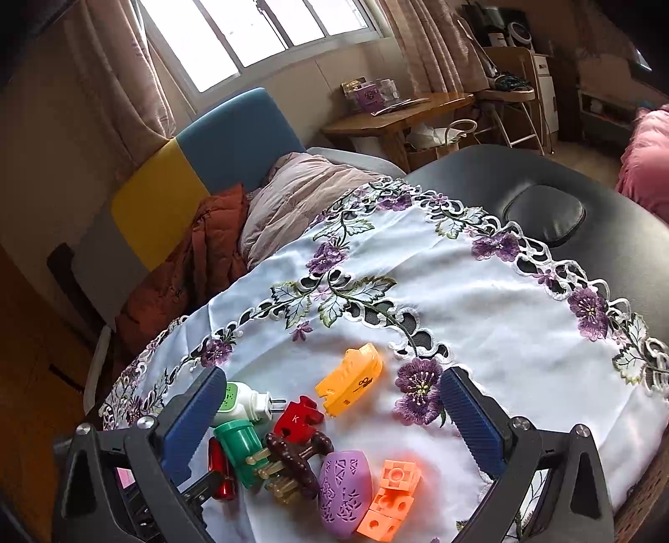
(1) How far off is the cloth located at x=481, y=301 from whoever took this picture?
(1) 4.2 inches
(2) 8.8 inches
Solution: (2) 8.8 inches
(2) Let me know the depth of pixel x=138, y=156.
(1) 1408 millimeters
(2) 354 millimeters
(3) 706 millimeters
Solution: (3) 706 millimeters
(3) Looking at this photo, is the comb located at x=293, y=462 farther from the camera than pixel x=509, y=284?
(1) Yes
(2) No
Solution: (2) No
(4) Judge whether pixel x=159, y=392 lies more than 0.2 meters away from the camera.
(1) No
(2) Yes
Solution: (2) Yes
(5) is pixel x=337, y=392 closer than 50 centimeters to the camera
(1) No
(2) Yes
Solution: (2) Yes
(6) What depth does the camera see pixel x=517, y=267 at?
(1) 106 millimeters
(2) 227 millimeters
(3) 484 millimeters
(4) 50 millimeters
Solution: (2) 227 millimeters
